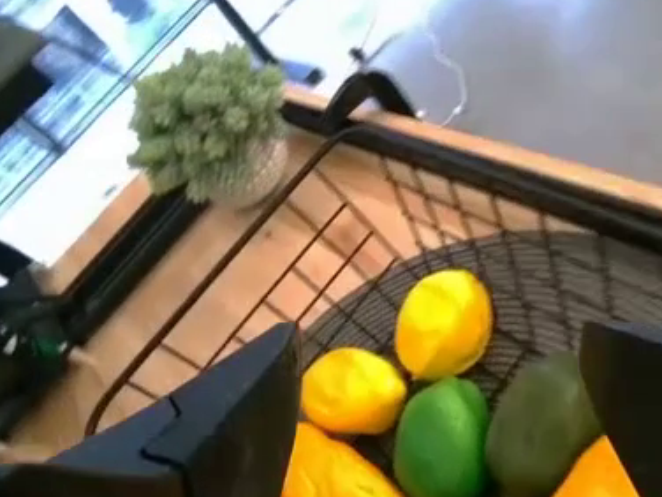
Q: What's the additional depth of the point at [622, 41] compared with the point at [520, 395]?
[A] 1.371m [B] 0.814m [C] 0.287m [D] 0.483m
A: A
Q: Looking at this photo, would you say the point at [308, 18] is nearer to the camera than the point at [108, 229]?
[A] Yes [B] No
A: B
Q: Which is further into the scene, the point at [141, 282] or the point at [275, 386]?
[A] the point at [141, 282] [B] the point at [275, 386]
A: A
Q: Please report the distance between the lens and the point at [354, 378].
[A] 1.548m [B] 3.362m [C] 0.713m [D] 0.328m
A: D
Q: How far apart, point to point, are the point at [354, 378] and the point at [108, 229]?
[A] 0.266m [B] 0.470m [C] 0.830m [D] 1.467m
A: B
